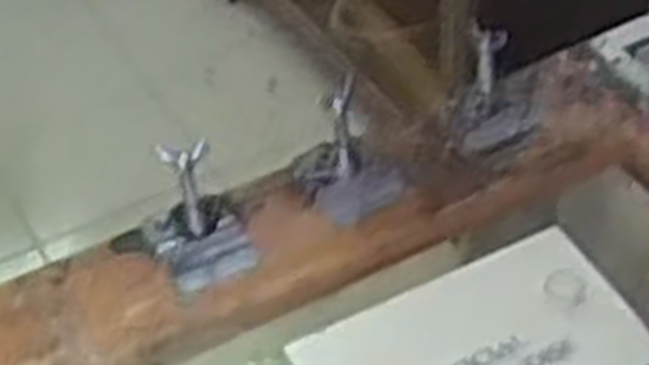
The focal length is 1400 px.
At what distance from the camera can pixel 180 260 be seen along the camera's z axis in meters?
0.934

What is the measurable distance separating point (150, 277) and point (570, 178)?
1.038 feet

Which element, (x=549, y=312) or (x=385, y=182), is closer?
(x=549, y=312)

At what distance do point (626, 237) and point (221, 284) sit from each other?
32.4 cm

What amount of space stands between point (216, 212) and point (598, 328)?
0.273 metres

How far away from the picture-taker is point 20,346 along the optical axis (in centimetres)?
91.5

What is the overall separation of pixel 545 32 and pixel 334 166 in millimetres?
519

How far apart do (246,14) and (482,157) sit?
56.76 inches

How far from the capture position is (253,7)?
7.911 feet

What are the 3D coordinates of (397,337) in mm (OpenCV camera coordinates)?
(48, 102, 919)

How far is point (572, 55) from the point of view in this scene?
3.572ft

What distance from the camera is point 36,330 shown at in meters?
0.918

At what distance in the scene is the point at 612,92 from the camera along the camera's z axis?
1080mm

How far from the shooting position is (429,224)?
0.993 meters

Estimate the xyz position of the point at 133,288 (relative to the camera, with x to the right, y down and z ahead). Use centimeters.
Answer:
(-12.4, 6.9, 92.5)

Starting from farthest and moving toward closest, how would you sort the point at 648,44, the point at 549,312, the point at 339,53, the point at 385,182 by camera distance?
1. the point at 339,53
2. the point at 648,44
3. the point at 385,182
4. the point at 549,312

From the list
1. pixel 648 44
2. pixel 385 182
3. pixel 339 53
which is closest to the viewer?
pixel 385 182

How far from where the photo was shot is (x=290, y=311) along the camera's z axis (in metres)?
0.961

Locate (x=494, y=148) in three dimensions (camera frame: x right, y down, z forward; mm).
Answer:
(123, -24, 1006)

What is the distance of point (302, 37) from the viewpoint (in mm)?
2028

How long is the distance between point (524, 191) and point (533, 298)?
0.102m

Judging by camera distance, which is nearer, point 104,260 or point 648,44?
point 104,260

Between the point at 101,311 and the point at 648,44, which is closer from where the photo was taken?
the point at 101,311
